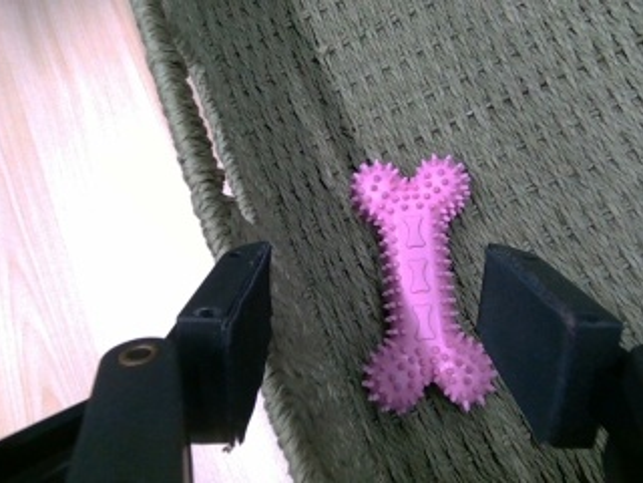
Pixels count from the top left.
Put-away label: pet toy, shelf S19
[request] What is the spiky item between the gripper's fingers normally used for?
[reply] It is normally used as a chew toy for a dog.
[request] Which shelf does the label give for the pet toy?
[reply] The label gives shelf S19 for the pet toy.
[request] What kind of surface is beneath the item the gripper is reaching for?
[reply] A dark green woven surface.
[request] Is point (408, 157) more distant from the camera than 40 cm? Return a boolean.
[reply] false
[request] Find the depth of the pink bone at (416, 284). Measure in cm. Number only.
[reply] 19.2
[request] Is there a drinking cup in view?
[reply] No, there isn't.
